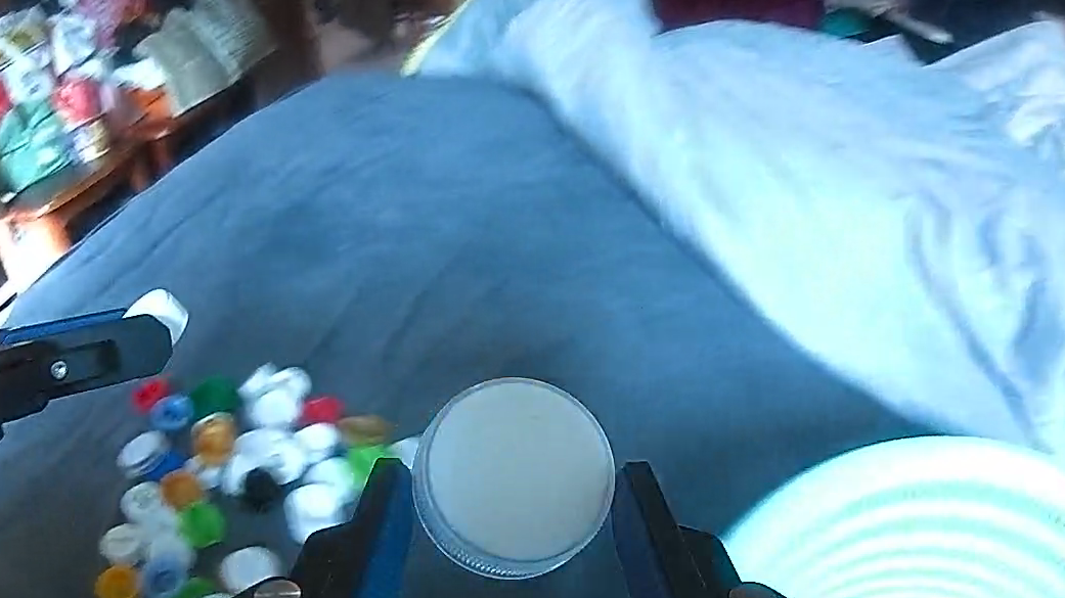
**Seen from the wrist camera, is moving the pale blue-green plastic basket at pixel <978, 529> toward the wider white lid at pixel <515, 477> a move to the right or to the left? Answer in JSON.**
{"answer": "left"}

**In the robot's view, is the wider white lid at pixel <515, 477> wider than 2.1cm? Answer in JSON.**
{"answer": true}

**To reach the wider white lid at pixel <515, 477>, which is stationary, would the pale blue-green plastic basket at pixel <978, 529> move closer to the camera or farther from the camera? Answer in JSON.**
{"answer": "closer"}

